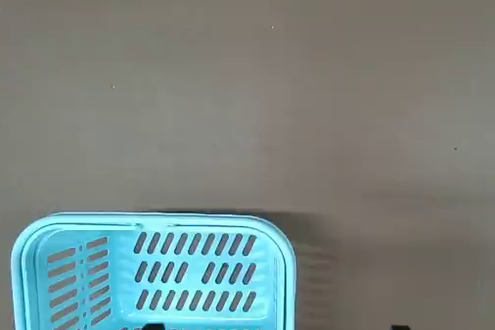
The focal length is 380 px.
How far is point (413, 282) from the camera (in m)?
0.614
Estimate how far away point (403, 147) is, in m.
0.588
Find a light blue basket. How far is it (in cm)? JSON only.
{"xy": [97, 275], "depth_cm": 55.8}
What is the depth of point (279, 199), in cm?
59.7
